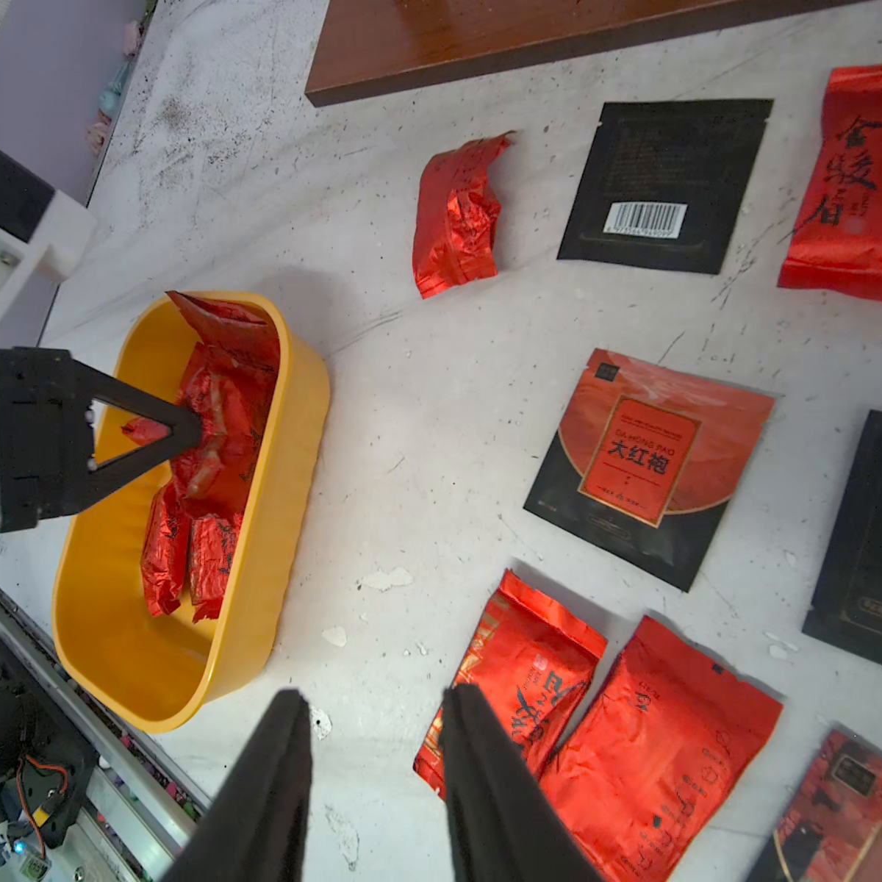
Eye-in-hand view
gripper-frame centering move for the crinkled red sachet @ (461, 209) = 4.9 centimetres right, 6.7 centimetres up
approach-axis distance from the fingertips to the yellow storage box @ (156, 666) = 17.0 centimetres
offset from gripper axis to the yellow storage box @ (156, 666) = 14.8 centimetres left, 19.6 centimetres down
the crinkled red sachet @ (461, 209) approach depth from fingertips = 24.3 centimetres
